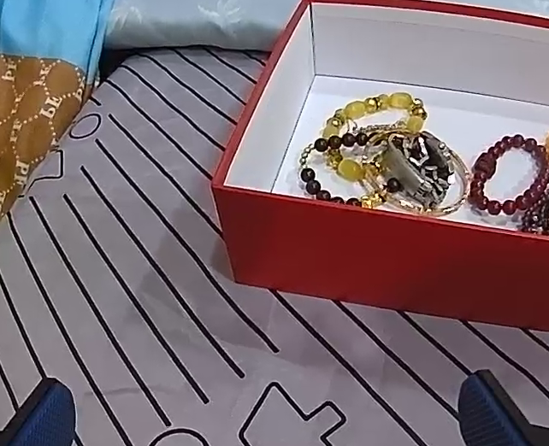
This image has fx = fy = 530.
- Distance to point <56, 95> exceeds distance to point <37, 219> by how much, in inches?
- 2.8 in
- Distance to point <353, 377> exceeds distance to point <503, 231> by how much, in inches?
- 1.5 in
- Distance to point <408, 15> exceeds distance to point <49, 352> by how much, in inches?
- 3.1 in
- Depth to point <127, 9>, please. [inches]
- 15.0 in
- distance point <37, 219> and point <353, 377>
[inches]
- 7.9 in
